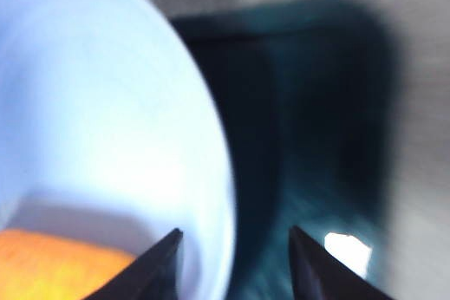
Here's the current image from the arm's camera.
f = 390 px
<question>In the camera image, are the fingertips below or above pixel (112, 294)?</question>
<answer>above</answer>
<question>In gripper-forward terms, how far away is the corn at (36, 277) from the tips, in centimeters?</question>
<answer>4 centimeters</answer>
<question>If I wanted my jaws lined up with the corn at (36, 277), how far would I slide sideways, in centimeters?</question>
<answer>left 9 centimeters</answer>
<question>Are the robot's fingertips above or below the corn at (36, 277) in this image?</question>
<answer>above</answer>
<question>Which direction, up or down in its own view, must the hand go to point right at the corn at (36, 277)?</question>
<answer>down</answer>
